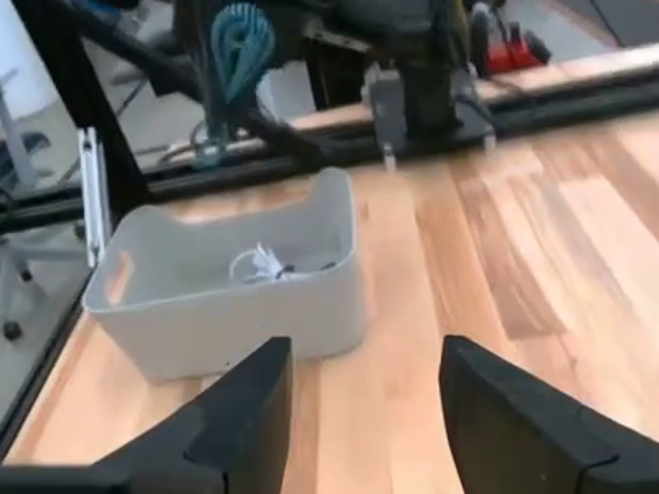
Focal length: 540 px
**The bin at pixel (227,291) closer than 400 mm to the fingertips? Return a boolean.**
true

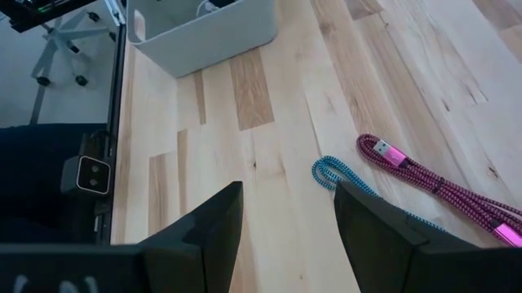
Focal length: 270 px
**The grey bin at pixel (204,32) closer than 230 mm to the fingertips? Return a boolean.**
false

